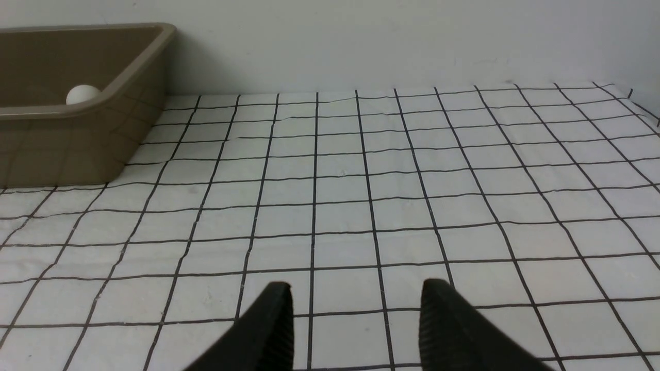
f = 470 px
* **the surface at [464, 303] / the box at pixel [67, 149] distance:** 394 millimetres
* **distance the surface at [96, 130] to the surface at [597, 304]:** 400 millimetres
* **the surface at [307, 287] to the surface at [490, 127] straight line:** 292 millimetres
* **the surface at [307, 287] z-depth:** 328 millimetres
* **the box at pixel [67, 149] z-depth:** 394 millimetres
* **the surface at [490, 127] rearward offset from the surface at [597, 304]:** 198 millimetres
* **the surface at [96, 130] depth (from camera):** 389 millimetres
